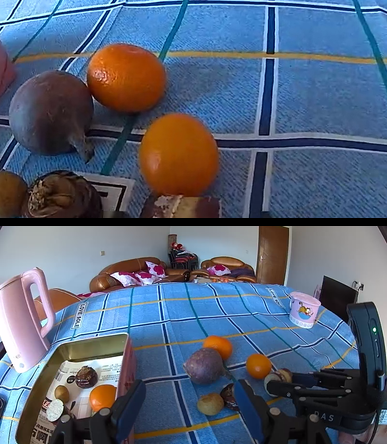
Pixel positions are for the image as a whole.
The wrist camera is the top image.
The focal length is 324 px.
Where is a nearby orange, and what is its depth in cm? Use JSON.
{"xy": [179, 154], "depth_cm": 13.2}
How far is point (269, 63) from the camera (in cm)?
20.6
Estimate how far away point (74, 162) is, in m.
0.171
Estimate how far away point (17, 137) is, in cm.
16.1
